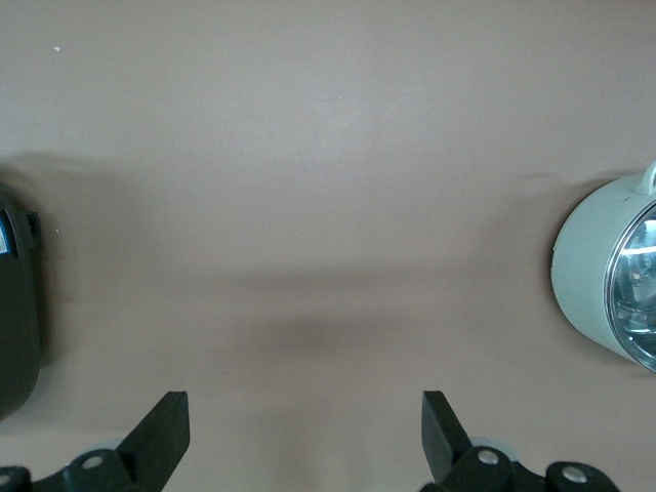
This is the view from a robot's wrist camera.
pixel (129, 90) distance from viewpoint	53.1 cm
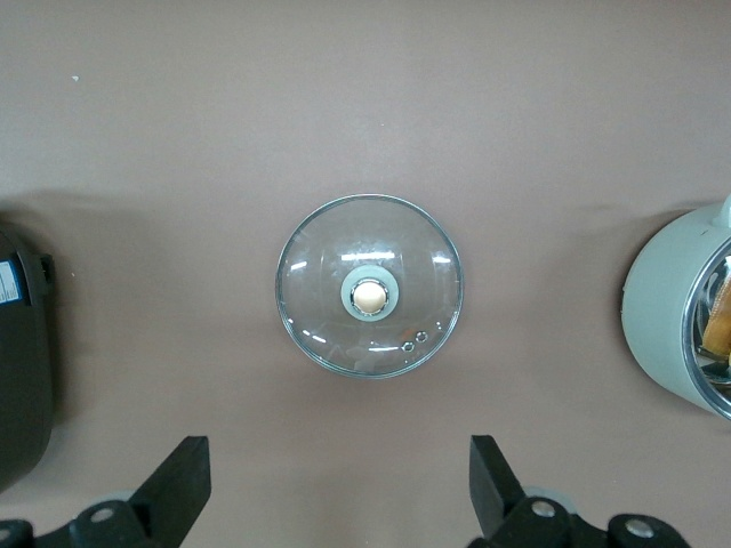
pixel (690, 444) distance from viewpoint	59.2 cm
